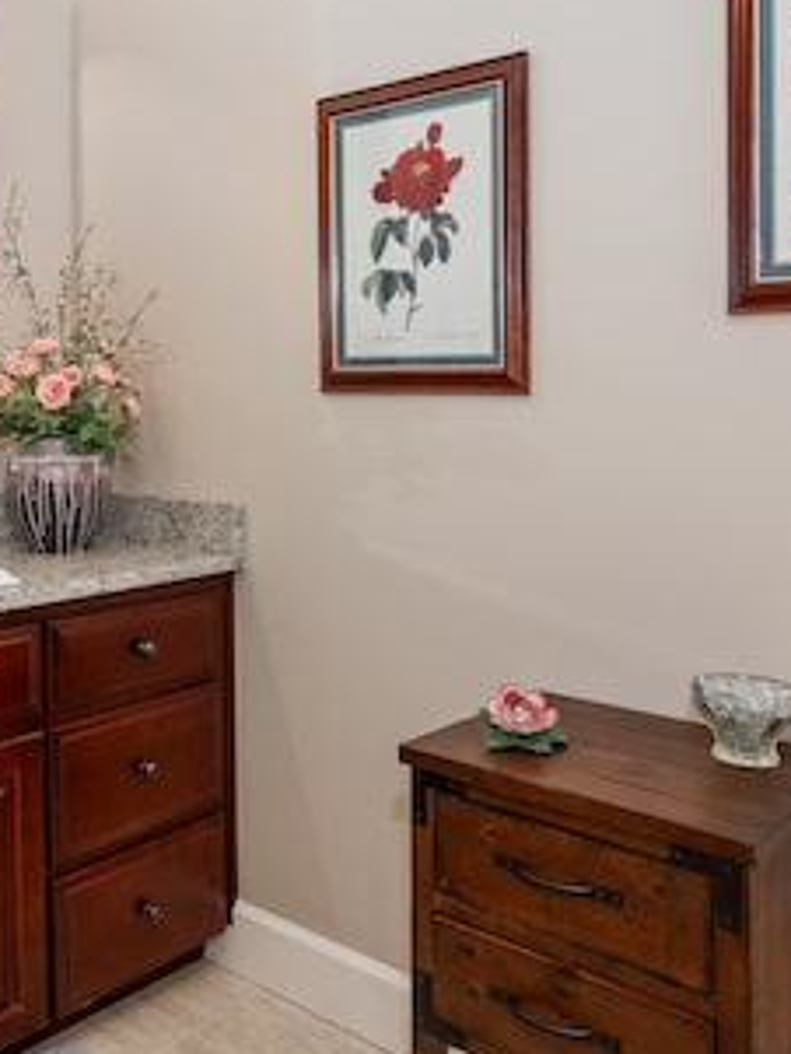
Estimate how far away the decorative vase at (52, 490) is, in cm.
233.0
